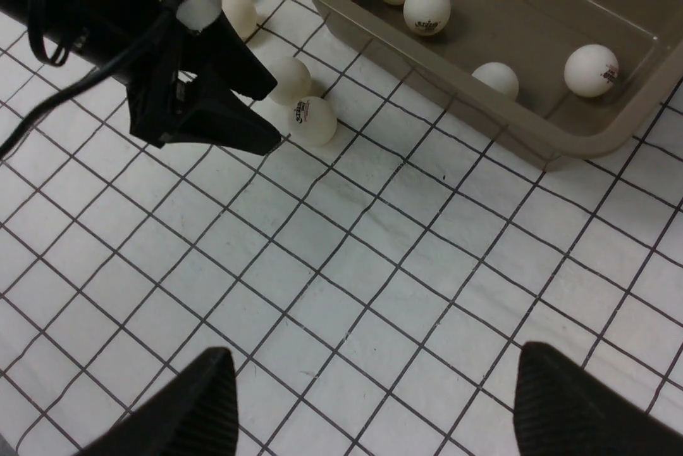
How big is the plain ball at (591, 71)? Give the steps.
Actual span ≈ 4.0 cm
Endpoints: (591, 44), (591, 97)
Apparent span = 97 - 44 = 53 px
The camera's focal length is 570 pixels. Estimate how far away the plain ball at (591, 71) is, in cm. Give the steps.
Distance = focal length × actual span / apparent span = 570 × 4.0 / 53 = 43.0 cm
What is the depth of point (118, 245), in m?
0.46
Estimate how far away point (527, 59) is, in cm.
49.3
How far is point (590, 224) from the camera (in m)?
0.43
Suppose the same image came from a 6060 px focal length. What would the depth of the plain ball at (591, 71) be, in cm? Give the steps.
Distance = focal length × actual span / apparent span = 6060 × 4.0 / 53 = 457.4 cm
